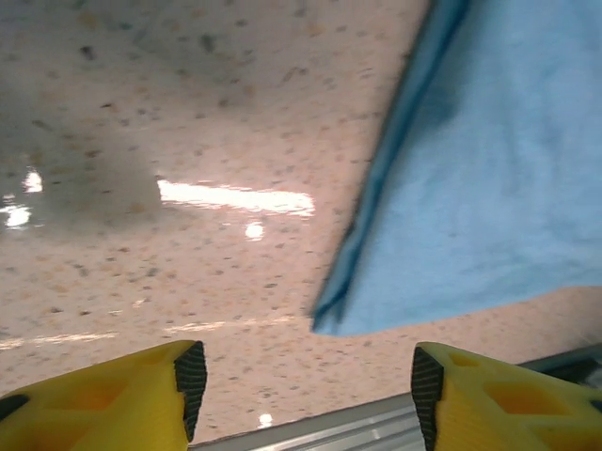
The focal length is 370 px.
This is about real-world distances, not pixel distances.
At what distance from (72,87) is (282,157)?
0.060 metres

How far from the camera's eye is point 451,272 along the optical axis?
0.615 ft

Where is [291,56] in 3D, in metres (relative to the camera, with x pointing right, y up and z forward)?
(-0.003, 0.048, 0.103)

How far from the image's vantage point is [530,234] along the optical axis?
0.205 metres

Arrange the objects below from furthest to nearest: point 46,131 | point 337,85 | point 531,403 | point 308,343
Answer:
point 308,343 → point 337,85 → point 46,131 → point 531,403

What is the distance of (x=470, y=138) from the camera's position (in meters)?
0.140

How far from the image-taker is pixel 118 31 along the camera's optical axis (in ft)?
0.274

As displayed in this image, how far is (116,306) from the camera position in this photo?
125 millimetres

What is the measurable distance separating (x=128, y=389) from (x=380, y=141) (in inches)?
4.26

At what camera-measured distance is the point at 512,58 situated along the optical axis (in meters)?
0.131

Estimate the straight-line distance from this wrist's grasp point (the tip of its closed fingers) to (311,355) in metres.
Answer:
0.105

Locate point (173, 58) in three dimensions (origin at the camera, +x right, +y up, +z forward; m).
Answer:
(-0.032, 0.042, 0.091)

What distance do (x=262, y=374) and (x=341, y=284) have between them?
0.066 m

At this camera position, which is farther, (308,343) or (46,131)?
(308,343)

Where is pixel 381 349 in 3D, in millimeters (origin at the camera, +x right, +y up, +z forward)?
(48, -75, 220)

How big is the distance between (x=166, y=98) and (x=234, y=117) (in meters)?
0.019

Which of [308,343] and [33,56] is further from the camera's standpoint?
[308,343]

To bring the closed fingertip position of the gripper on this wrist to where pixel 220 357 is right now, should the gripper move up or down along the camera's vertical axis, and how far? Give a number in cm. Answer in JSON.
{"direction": "down", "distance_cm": 2.5}

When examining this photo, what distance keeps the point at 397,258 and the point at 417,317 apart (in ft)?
0.177

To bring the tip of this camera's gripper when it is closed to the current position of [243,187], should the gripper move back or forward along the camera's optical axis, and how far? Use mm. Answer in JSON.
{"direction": "forward", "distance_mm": 27}

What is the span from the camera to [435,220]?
0.157 m

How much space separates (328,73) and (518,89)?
0.266ft

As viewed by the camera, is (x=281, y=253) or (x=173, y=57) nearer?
(x=173, y=57)

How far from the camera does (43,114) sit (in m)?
0.087

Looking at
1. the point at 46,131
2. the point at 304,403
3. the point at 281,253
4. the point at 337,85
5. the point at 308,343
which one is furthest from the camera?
the point at 304,403

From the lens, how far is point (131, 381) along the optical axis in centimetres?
6.9

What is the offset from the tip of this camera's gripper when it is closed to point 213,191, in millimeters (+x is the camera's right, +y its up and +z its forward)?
(-29, 45, 23)
